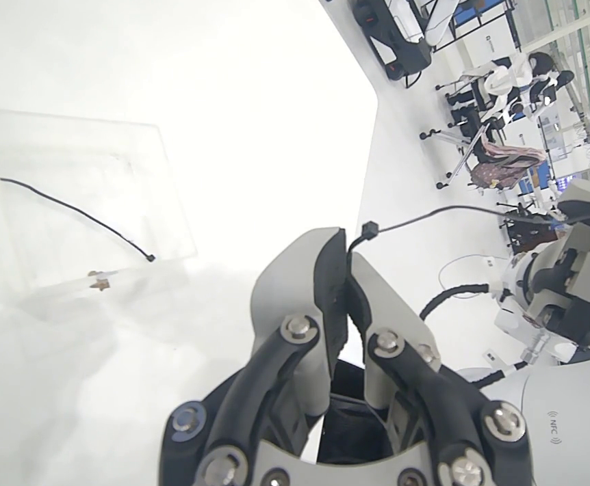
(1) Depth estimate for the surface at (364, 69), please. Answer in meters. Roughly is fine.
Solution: Approx. 2.25 m
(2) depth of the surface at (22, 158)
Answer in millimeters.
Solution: Approx. 212 mm
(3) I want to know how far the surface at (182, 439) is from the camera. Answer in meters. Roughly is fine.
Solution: Approx. 0.07 m
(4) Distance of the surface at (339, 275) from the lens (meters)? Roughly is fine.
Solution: Approx. 0.12 m
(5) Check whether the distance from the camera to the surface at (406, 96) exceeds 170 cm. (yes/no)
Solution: Yes
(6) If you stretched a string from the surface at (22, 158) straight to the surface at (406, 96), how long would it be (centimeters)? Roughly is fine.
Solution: Approx. 304 cm
